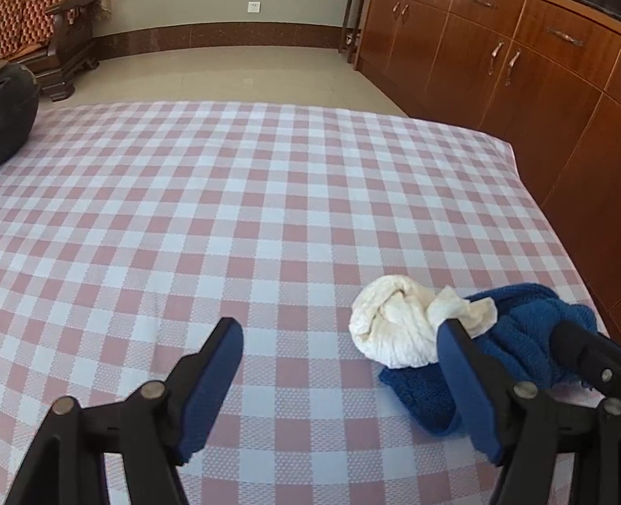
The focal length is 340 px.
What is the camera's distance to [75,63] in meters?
1.404

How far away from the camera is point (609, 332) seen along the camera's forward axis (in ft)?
2.031

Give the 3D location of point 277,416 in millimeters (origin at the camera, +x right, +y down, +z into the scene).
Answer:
(-15, 70, 129)

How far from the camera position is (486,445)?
0.064 metres

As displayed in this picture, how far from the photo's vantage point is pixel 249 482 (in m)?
0.108

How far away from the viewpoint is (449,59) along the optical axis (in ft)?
3.568

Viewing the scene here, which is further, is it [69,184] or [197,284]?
[69,184]

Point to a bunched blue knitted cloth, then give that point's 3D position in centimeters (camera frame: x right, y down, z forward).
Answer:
(521, 345), at (9.0, 4.2, 11.9)

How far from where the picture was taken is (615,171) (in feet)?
1.826

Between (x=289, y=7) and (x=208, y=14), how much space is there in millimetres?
590

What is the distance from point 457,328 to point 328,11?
8.600 feet

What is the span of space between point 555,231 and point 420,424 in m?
0.956

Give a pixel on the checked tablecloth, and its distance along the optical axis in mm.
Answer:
[237,220], 206 mm

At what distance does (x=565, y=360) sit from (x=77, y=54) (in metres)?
2.383

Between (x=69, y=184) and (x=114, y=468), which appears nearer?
(x=114, y=468)

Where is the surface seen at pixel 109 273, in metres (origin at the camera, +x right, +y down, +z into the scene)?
(-0.117, 0.013, 0.168)

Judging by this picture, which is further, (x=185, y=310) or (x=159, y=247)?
(x=159, y=247)

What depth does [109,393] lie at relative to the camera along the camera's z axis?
0.123 meters

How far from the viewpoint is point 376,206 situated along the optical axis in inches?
8.98
